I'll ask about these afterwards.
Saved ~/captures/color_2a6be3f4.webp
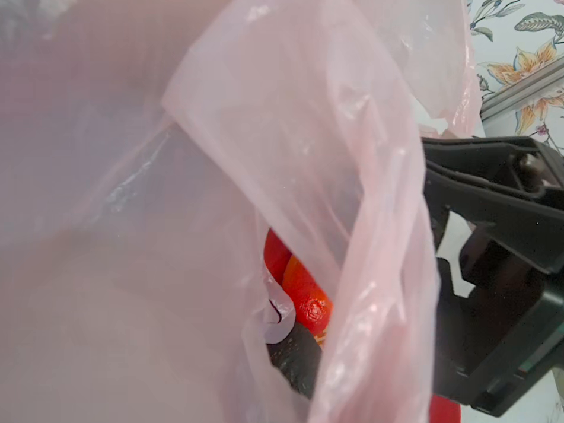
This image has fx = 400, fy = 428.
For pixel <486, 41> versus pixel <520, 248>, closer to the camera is pixel <520, 248>.
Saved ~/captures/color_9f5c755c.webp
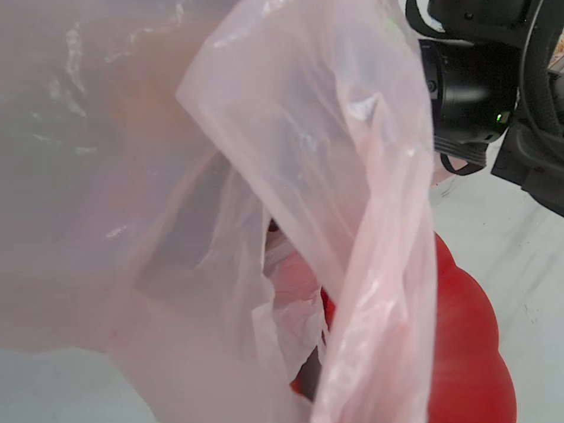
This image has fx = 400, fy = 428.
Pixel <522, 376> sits 43 cm from the camera.
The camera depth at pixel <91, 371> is 29 cm.
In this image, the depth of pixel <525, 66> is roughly 17 cm.
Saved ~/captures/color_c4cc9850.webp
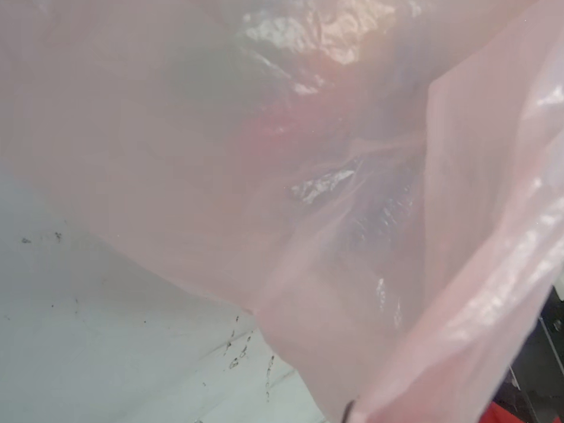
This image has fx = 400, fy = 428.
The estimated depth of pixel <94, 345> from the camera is 24 cm.
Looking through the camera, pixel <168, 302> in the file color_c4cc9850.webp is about 25 cm away.
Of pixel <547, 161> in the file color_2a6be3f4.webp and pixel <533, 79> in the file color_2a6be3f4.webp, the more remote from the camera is pixel <533, 79> in the file color_2a6be3f4.webp.
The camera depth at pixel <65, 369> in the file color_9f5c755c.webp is 29 cm.
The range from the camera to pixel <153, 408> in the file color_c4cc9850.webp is 24 cm.
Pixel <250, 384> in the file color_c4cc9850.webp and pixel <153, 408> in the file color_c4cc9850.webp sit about 5 cm from each other.
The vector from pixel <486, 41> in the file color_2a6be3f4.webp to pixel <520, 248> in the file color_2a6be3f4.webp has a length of 75 cm.
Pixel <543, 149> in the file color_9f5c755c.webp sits 17 cm from the camera.
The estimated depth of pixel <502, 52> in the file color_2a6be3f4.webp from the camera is 74 cm.
